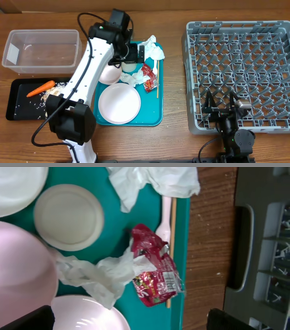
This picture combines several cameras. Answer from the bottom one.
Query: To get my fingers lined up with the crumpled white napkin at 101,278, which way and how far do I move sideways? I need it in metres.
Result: Looks like 0.038 metres to the left.
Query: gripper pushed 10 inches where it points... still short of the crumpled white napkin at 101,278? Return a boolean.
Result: false
